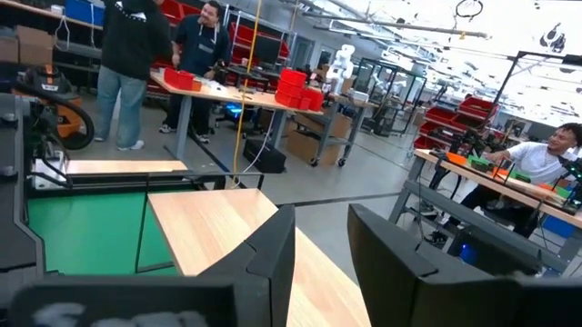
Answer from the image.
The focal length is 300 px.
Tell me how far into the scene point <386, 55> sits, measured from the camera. 4.89 metres.
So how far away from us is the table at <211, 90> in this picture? 2.54 metres.
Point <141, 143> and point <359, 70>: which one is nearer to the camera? Point <141, 143>.
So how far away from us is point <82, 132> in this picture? 2.40 metres.
